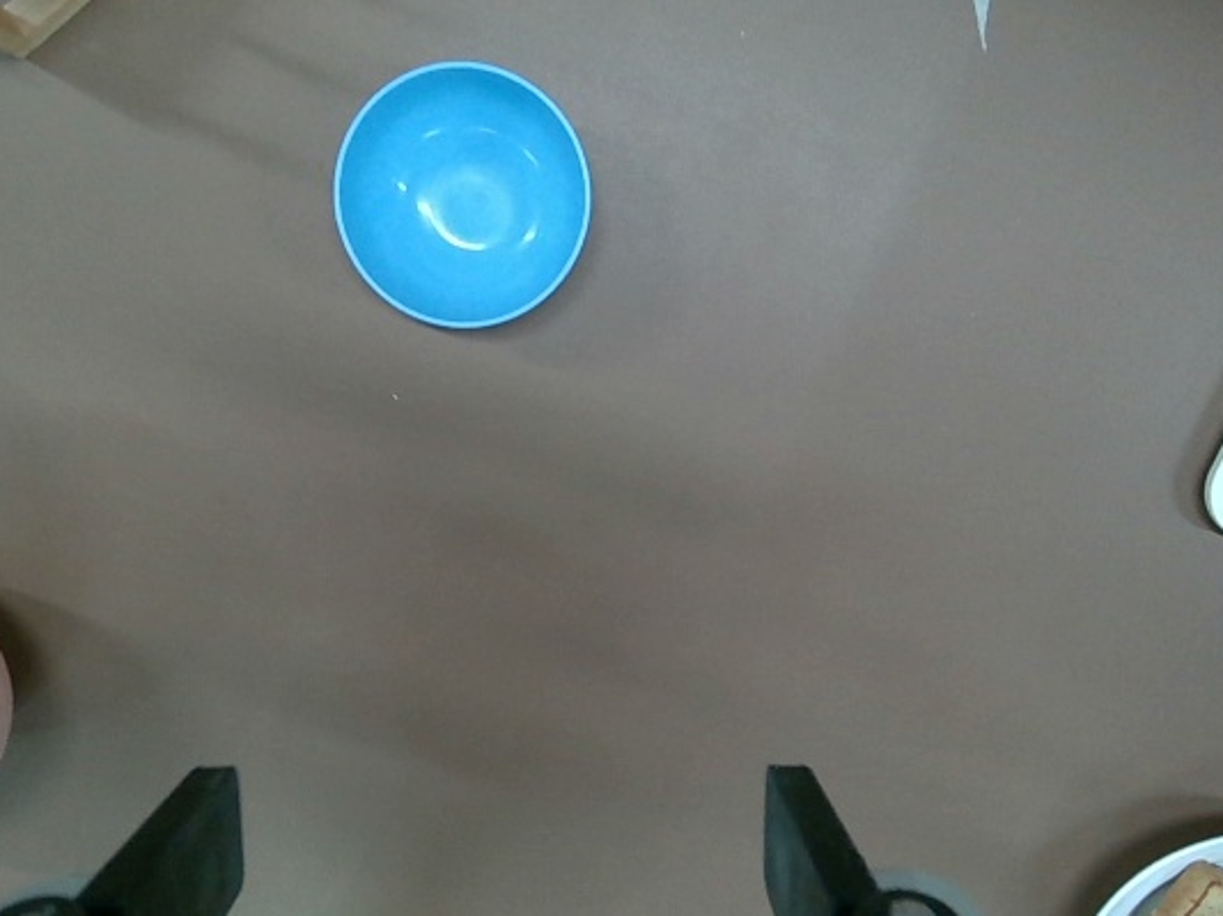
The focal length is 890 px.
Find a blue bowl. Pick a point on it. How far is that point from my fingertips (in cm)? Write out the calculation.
Where the fingertips would meet: at (506, 785), depth ≈ 16.4 cm
Blue bowl: at (460, 164), depth ≈ 49.1 cm
Forward = object depth - fingertip depth = 49.1 - 16.4 = 32.7 cm
Right of the fingertips ≈ -4.6 cm
Down from the fingertips ≈ -22.0 cm
Straight-line distance = √(forward² + right² + down²) = √(32.7² + (-4.6)² + (-22.0)²) = 39.7 cm
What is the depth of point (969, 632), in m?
0.559
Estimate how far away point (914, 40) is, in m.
0.486
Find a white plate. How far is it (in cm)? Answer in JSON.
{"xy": [1155, 880], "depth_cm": 56.5}
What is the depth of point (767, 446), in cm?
53.8
